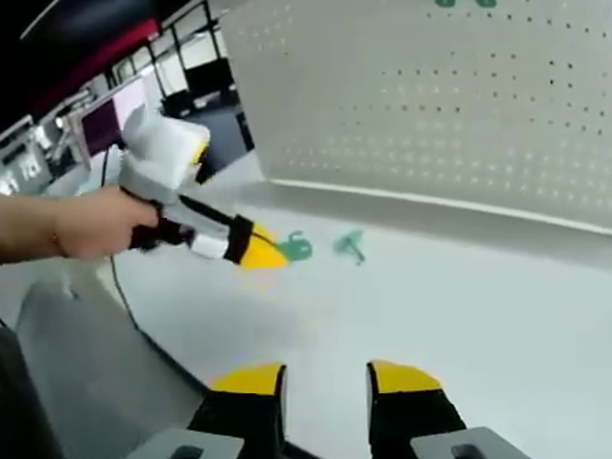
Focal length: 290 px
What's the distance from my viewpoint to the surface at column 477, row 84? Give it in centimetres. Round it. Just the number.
28
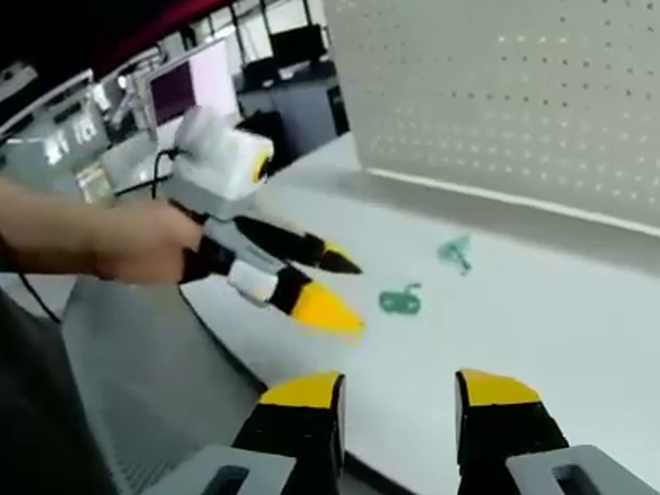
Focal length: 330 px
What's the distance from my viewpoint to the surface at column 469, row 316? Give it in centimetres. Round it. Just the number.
30
